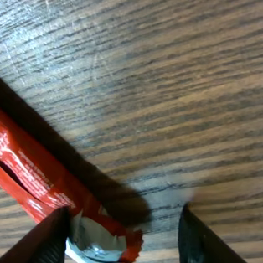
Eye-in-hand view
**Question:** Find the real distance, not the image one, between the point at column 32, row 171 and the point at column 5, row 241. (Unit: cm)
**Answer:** Around 7 cm.

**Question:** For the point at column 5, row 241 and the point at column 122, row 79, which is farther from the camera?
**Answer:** Looks like the point at column 5, row 241.

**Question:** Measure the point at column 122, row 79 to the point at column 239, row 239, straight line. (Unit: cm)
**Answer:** approx 7 cm

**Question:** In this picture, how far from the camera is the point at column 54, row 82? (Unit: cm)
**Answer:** I'd estimate 9 cm.

